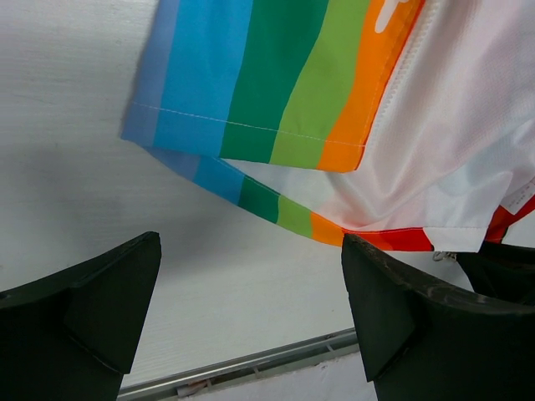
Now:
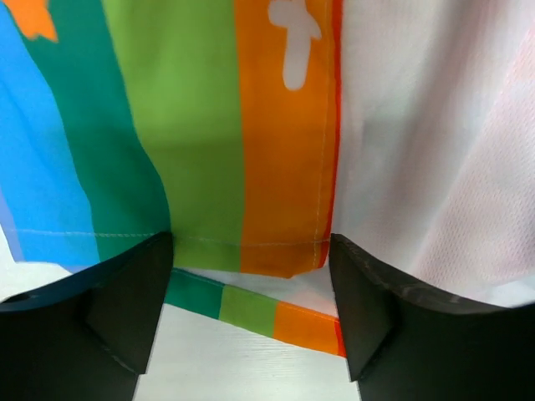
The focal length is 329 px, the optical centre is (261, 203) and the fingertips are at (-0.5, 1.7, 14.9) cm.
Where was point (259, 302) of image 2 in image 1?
[299, 211]
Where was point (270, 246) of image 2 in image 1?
[339, 144]
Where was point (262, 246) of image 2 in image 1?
[335, 143]
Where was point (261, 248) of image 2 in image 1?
[334, 145]
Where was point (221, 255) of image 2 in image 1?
[305, 151]
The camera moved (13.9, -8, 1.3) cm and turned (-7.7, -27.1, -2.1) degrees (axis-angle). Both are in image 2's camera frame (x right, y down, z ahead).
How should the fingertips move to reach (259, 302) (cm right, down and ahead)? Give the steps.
Same point in image 1: (299, 211)
Lens distortion: small
Corrected for the turn = (299, 211) rotated by (7.7, 27.1, 2.1) degrees = (482, 168)
Parallax in x = 482 - 259 = 223 px
Pixels from centre = 482 - 261 = 221 px
Depth = (focal length * move right - pixels from centre * move ahead) / parallax = (329 * 13.9 - 221 * 1.3) / 223 = (4573.1 - 287.3) / 223 = 4285.8 / 223 = 19.2 cm
Right of the camera = (x - centre x) * depth / focal length = (259 - 261) * 19.2 / 329 = -0.1 cm
Down from the camera = (y - centre y) * depth / focal length = (302 - 203) * 19.2 / 329 = 5.8 cm
Offset = (right, down, depth) - fingertips = (-0.1, 5.8, 19.2) - (-0.5, 1.7, 14.9) = (0.4, 4.1, 4.3) cm
Between the fingers? no
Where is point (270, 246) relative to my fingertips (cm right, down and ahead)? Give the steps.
Same point in image 1: (339, 144)
Lens distortion: small
Corrected for the turn = (339, 144) rotated by (7.7, 27.1, 2.1) degrees = (554, 79)
Parallax in x = 554 - 270 = 284 px
Pixels from centre = 554 - 261 = 293 px
Depth = (focal length * move right - pixels from centre * move ahead) / parallax = (329 * 13.9 - 293 * 1.3) / 284 = (4573.1 - 380.9) / 284 = 4192.2 / 284 = 14.8 cm
Right of the camera = (x - centre x) * depth / focal length = (270 - 261) * 14.8 / 329 = 0.4 cm
Down from the camera = (y - centre y) * depth / focal length = (246 - 203) * 14.8 / 329 = 1.9 cm
Offset = (right, down, depth) - fingertips = (0.4, 1.9, 14.8) - (-0.5, 1.7, 14.9) = (0.9, 0.2, -0.1) cm
Between the fingers? yes
